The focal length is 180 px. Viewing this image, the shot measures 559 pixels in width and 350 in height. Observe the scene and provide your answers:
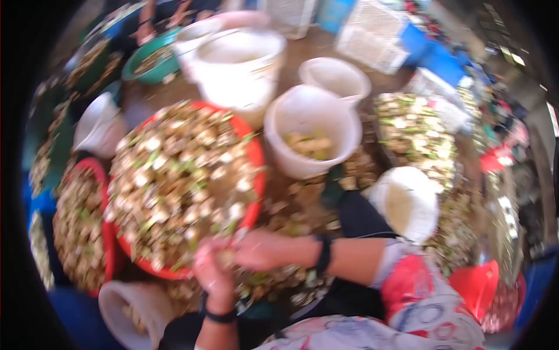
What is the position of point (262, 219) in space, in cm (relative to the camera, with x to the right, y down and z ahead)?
(-11.2, 15.0, 62.2)

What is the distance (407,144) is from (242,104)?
0.691 meters

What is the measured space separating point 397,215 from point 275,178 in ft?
1.767

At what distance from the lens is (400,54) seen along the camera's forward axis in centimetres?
100.3

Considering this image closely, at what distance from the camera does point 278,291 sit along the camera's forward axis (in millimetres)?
544

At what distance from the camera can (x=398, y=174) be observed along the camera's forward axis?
61.3cm

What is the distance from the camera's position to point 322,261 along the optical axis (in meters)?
0.248

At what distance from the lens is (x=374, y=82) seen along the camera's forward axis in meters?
1.268

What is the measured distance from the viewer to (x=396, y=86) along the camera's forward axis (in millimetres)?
1204

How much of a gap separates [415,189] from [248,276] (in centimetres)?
71.0

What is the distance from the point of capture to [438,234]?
716mm

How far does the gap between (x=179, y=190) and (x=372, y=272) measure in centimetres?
48.7

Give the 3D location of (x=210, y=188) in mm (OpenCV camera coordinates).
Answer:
(-238, 32, 473)

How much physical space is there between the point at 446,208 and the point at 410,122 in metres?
0.585

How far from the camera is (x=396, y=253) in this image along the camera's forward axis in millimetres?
230

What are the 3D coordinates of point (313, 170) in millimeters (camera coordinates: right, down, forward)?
(59, -23, 566)

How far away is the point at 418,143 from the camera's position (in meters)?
0.660
